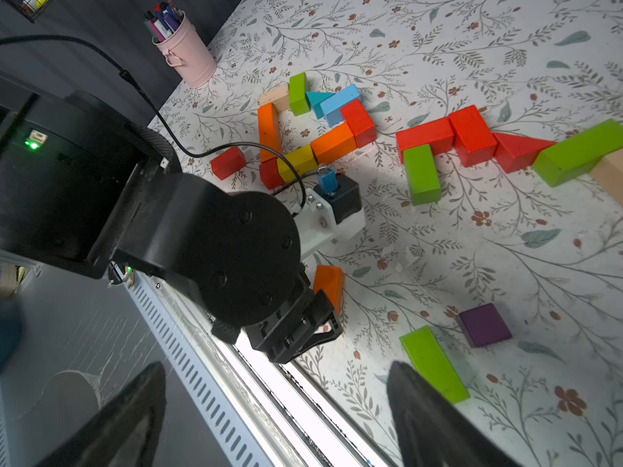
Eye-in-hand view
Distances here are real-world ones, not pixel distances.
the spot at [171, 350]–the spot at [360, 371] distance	27.8cm
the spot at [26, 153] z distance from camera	10.4cm
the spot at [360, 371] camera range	29.8cm
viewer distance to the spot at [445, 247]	31.8cm
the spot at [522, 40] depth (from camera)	37.9cm
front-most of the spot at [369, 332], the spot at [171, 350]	the spot at [369, 332]
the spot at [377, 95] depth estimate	42.6cm
